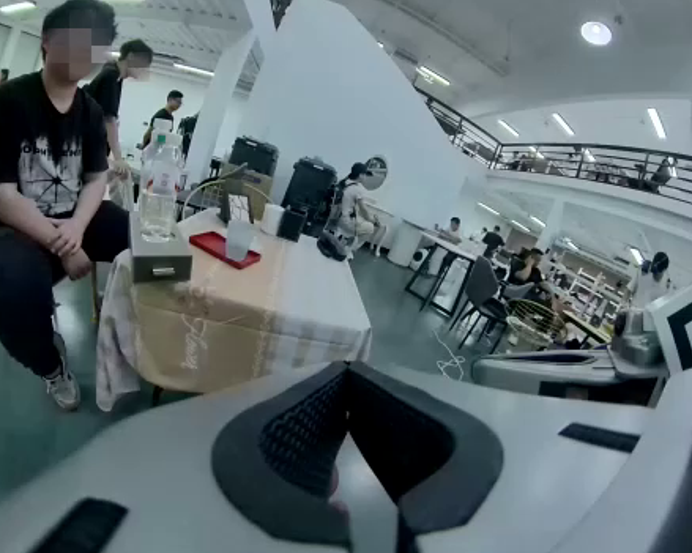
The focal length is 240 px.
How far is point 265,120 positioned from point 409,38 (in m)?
3.981

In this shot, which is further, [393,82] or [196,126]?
[393,82]

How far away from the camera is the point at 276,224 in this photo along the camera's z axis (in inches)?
35.00

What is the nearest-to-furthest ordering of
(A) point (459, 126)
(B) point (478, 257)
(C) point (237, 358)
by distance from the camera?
(C) point (237, 358) < (B) point (478, 257) < (A) point (459, 126)

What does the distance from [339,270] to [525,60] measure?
20.313 feet

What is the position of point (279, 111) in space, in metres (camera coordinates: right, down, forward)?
(-0.931, -2.288, 2.774)

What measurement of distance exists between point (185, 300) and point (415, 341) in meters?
1.846

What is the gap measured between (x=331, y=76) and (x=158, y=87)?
11.259 ft

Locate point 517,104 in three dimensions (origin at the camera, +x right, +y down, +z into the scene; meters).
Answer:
(3.879, -3.715, 3.797)

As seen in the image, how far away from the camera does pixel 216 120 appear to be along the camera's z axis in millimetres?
2125

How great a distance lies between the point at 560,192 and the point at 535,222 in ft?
2.791

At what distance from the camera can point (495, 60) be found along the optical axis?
136.28 inches

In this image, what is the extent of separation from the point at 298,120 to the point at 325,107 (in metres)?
0.434

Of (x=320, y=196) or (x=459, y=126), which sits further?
(x=459, y=126)

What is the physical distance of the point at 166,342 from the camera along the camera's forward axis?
1.572ft

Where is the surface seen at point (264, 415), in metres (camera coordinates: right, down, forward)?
(-0.025, 0.043, 0.067)

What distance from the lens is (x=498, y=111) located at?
4107 millimetres

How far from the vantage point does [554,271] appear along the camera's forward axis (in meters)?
3.286

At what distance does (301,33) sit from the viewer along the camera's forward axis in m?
2.330

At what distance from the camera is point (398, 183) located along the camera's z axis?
141.98 inches

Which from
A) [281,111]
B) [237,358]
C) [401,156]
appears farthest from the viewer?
[401,156]

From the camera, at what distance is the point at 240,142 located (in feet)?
7.926
